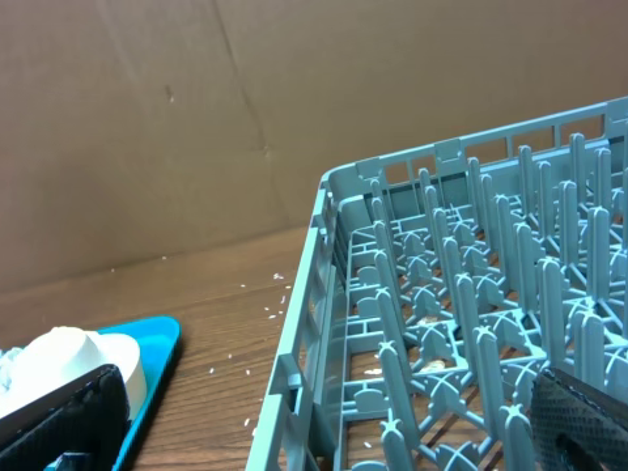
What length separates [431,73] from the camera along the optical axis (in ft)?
1.751

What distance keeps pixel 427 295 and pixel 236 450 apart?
7.57 inches

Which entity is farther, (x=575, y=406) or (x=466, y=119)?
(x=466, y=119)

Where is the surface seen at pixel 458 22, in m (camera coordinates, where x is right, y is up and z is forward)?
(0.175, 0.257, 0.504)

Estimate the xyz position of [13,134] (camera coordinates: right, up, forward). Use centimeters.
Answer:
(-43.6, 14.7, 62.5)

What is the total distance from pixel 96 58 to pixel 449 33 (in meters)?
0.455

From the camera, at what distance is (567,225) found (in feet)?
1.138

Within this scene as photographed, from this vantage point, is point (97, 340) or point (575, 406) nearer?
point (575, 406)

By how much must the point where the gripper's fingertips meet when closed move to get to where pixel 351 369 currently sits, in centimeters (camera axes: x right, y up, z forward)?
(2.8, -7.7, 25.6)

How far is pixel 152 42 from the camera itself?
1.791 feet

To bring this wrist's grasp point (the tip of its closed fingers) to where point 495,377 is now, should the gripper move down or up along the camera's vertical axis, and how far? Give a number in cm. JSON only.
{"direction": "down", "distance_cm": 4.2}

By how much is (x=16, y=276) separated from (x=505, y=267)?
2.604 ft

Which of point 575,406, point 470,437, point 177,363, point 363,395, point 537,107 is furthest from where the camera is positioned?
point 537,107

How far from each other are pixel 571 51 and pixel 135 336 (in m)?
0.620

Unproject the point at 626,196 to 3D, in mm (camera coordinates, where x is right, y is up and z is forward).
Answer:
(261, 32, 344)

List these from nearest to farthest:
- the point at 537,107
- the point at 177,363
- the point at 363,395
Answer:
1. the point at 363,395
2. the point at 177,363
3. the point at 537,107

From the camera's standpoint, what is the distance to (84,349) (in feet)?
1.124

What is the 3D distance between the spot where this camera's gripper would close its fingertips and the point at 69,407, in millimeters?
50

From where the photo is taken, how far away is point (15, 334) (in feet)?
1.981

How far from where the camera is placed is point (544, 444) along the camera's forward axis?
0.288 feet

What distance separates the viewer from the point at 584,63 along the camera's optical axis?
1.671 ft

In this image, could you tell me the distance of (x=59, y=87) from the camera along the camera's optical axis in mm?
585

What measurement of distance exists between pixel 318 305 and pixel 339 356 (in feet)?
0.170

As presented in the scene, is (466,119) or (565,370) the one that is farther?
(466,119)

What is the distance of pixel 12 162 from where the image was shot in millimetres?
648

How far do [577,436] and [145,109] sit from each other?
24.39 inches

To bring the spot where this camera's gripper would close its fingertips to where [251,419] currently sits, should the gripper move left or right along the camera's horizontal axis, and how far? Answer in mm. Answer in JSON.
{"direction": "left", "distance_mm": 52}
